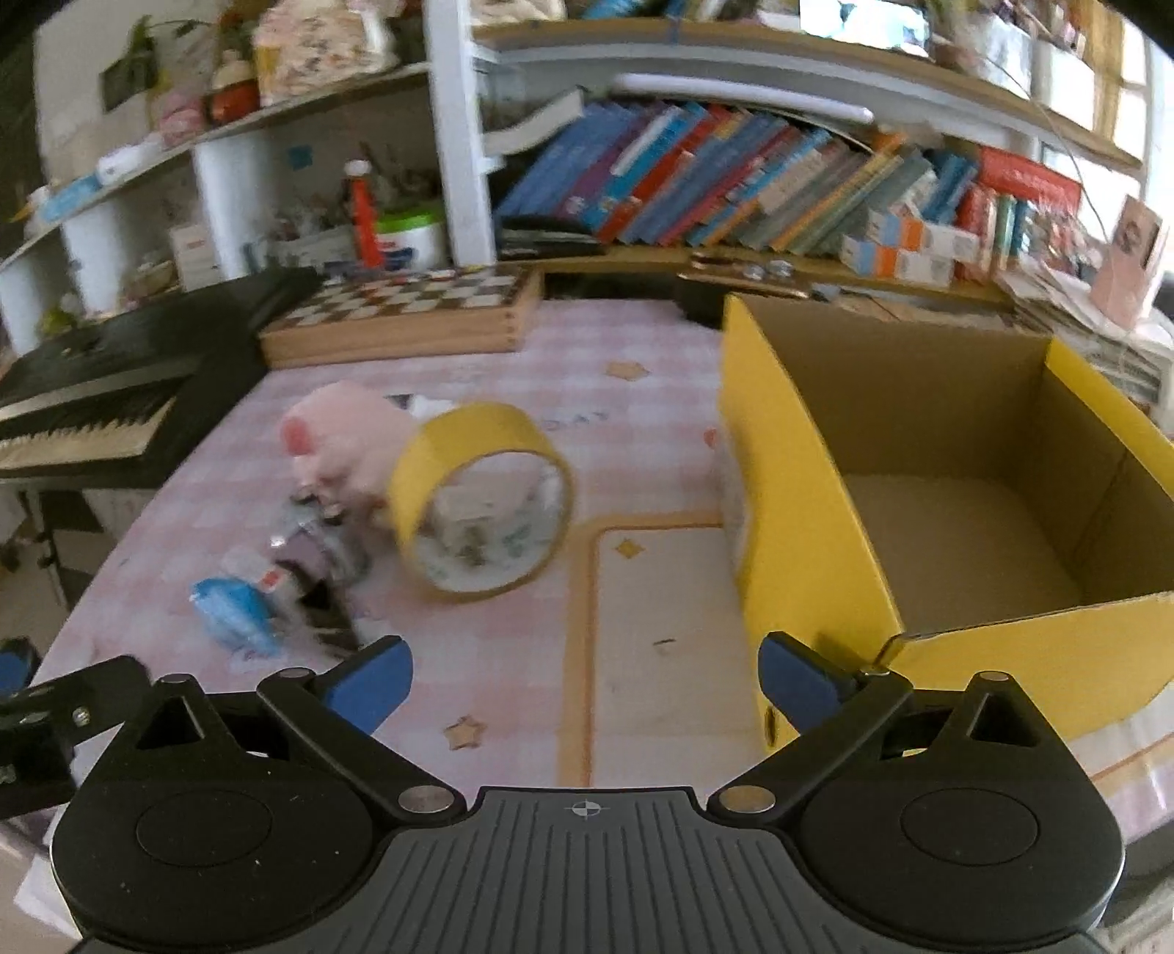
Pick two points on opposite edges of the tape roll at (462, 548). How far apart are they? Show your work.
True size ≈ 9.5 cm
Opposite edges: (447, 412), (514, 587)
Size in the image = √((514 - 447)² + (587 - 412)²) = 187 px
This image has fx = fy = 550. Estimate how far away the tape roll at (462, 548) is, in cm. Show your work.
Depth = focal length · true size / size in the image = 550 · 9.5 / 187 = 27.9 cm
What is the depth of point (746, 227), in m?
0.62
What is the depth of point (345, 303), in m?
0.53
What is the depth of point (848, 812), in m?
0.05
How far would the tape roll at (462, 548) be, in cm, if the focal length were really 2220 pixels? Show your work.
Depth = focal length · true size / size in the image = 2220 · 9.5 / 187 = 112.8 cm
